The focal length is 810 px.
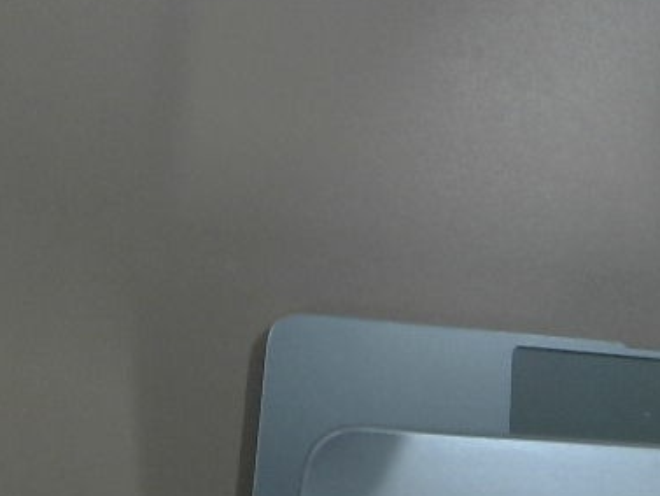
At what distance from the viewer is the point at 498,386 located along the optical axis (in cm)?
28.5

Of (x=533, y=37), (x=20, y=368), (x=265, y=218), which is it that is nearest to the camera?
(x=20, y=368)

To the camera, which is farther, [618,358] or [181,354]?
[618,358]

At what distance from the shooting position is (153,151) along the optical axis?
281 millimetres

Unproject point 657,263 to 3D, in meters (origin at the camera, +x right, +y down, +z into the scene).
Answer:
(0.125, 0.006, 0.311)

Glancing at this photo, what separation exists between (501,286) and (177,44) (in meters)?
0.145

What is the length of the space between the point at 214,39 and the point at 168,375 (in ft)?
0.392

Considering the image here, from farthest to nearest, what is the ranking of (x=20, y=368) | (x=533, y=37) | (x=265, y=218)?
1. (x=533, y=37)
2. (x=265, y=218)
3. (x=20, y=368)

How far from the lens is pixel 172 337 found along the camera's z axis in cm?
27.3

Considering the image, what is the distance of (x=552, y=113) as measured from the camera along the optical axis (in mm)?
312

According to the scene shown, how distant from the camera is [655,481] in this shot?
26.7 cm

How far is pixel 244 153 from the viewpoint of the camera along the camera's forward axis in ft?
0.941

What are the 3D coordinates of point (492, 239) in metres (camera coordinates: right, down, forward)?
(0.060, -0.003, 0.300)

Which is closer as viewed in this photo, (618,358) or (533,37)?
(618,358)

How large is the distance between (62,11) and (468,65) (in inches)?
5.85

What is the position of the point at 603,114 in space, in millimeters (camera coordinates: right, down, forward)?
(106, -52, 316)

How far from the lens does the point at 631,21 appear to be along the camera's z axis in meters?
0.325

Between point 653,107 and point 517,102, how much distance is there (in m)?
0.057

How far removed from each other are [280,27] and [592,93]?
0.406 feet

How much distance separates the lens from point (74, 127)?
0.908 ft

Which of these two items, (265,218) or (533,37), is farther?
(533,37)

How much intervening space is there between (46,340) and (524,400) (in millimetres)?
163

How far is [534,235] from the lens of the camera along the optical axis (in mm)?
303
